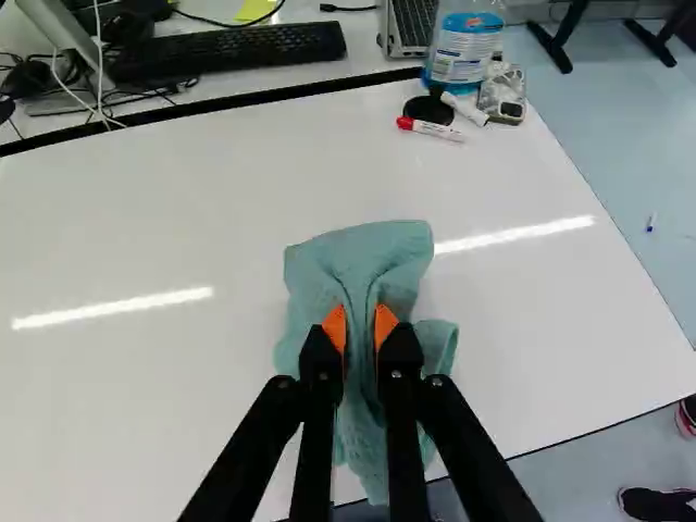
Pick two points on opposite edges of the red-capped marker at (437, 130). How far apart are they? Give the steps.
Physical size: about 11.0 cm
Edge pixels: (396, 121), (462, 136)
Size in pixels = sqrt((462 - 396)^2 + (136 - 121)^2) = 68 px
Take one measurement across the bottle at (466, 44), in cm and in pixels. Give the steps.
Physical size: about 11.1 cm
Edge pixels: (431, 36), (498, 51)
Size in pixels = sqrt((498 - 431)^2 + (51 - 36)^2) = 69 px
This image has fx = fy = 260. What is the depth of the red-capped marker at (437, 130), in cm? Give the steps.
Depth = focal length * physical size / size in pixels = 260 * 11.0 / 68 = 42.1 cm
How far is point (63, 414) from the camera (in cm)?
27.6
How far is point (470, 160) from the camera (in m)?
0.406
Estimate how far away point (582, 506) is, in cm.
81.1
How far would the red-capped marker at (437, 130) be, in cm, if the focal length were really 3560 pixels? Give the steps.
Depth = focal length * physical size / size in pixels = 3560 * 11.0 / 68 = 575.9 cm
